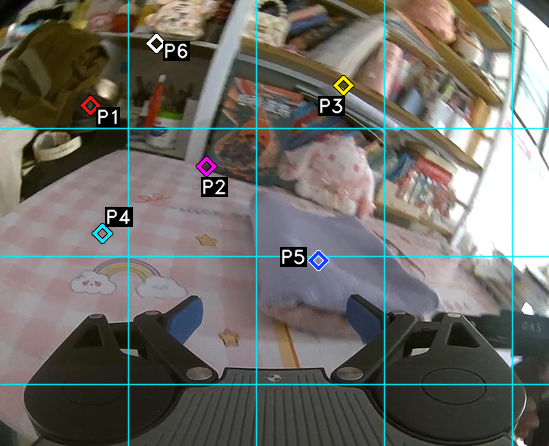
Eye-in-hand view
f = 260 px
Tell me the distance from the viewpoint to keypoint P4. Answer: around 23.2 centimeters
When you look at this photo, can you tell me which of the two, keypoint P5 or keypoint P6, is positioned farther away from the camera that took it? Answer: keypoint P6
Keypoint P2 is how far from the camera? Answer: around 54.8 centimeters
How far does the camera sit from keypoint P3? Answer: around 56.5 centimeters
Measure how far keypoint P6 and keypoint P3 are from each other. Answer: around 53.6 centimeters
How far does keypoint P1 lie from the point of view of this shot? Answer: around 35.9 centimeters
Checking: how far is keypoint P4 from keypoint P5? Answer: around 22.6 centimeters
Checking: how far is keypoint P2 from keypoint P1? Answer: around 30.2 centimeters
